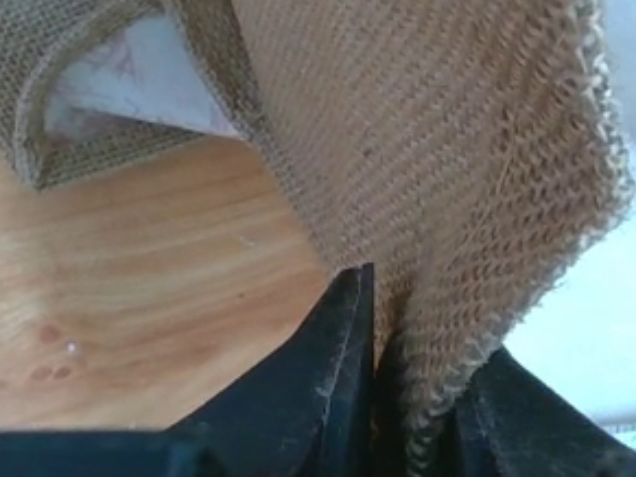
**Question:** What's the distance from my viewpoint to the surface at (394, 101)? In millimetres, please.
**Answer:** Estimated at 125 mm.

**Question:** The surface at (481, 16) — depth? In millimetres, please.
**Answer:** 96 mm.

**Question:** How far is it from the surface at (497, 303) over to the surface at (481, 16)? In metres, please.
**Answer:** The distance is about 0.033 m.

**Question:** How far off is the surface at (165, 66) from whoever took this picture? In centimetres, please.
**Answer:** I'd estimate 25.4 cm.

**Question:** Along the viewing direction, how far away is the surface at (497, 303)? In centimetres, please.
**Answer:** It's roughly 9.6 cm from the lens.

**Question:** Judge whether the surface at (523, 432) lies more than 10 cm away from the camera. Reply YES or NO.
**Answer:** NO

